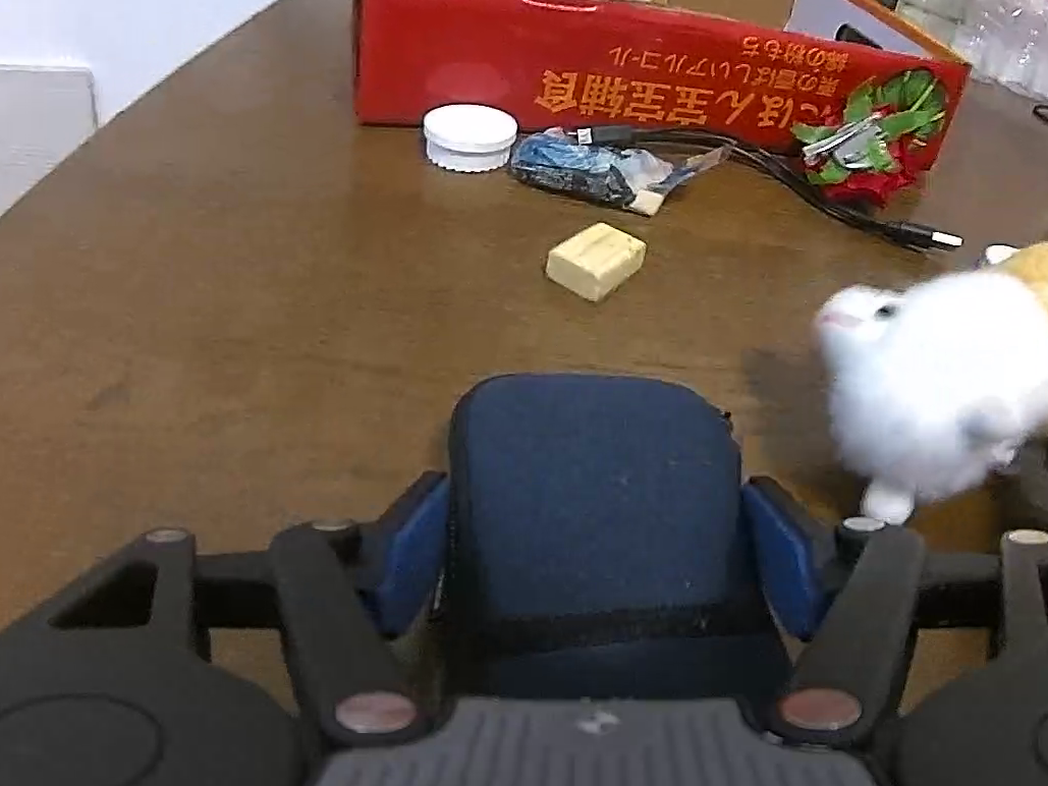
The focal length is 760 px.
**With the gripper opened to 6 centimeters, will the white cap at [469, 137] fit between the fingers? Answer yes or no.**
Yes.

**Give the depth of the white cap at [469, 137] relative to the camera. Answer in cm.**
30.9 centimeters.

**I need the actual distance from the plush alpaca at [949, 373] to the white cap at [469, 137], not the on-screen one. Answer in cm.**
21.4 centimeters.

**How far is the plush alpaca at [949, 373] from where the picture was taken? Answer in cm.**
17.2 centimeters.

